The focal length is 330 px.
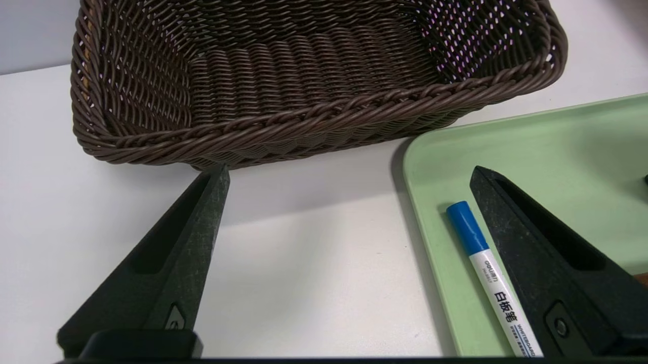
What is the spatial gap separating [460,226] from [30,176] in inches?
14.58

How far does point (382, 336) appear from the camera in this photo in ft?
0.730

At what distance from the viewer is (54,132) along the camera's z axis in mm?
309

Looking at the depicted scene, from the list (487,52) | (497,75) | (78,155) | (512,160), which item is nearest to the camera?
(497,75)

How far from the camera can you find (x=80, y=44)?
0.672ft

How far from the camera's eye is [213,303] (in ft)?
0.779

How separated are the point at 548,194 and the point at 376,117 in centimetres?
17.2

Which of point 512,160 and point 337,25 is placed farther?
point 337,25

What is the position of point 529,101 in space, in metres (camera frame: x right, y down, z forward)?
(0.188, -0.075, 0.295)

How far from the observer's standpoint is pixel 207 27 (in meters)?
0.304

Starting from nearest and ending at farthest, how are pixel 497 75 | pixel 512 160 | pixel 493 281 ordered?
pixel 497 75
pixel 493 281
pixel 512 160

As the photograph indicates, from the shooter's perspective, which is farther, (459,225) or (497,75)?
(459,225)

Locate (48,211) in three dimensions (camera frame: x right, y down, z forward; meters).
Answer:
(-0.235, 0.023, 0.276)

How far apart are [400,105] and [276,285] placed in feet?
0.504

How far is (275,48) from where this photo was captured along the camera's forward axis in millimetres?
320

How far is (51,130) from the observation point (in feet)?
1.019

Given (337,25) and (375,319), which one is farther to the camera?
(337,25)

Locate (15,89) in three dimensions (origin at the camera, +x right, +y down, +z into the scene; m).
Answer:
(-0.319, -0.099, 0.335)

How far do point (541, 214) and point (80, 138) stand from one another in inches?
8.62

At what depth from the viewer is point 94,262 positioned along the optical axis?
255mm

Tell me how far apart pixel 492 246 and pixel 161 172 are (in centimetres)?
27.7

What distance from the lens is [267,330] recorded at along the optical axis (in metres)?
0.228

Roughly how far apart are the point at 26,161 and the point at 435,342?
381 millimetres
